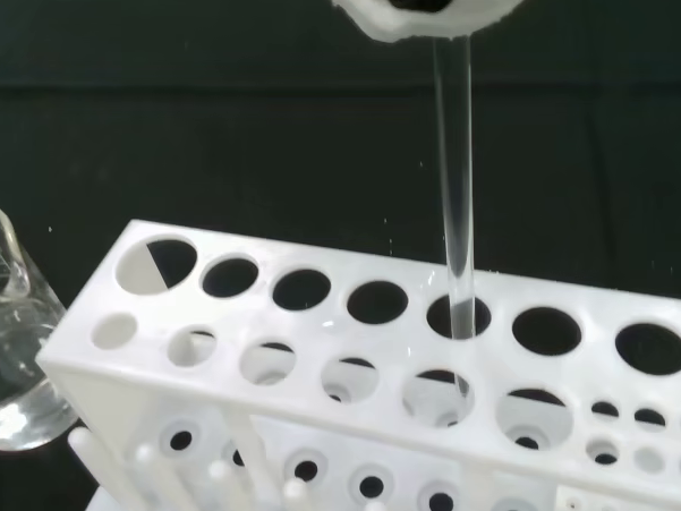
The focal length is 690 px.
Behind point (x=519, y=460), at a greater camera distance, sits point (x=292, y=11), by 14.7 in.
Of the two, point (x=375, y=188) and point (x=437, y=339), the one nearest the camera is point (x=437, y=339).
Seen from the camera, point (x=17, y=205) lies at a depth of 17.4 in.
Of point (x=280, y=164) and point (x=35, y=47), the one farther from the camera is point (x=35, y=47).
